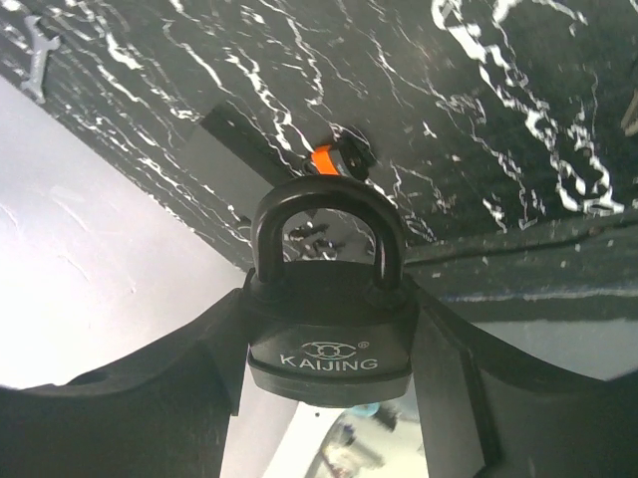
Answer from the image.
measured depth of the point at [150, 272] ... 76.0 cm
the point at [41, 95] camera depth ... 60.0 cm
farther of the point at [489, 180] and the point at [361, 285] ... The point at [489, 180]
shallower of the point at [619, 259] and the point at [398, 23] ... The point at [398, 23]
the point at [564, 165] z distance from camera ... 32.3 cm
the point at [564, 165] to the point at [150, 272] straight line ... 66.0 cm
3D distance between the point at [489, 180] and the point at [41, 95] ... 59.3 cm
